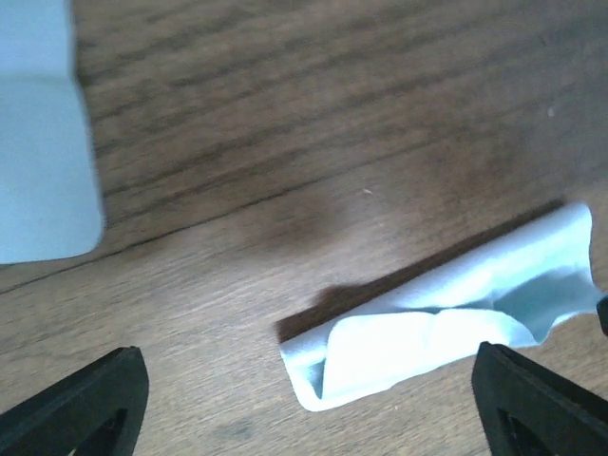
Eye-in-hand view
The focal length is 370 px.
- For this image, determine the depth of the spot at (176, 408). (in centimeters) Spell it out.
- Fifteen centimetres.
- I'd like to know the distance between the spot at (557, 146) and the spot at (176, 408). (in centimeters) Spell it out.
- Nineteen centimetres.
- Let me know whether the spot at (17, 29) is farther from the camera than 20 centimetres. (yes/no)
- No.
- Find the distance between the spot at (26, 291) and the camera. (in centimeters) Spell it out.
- Thirteen centimetres.
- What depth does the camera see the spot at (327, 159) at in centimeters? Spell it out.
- Fourteen centimetres.
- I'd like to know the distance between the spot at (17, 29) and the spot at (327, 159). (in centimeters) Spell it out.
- Ten centimetres.
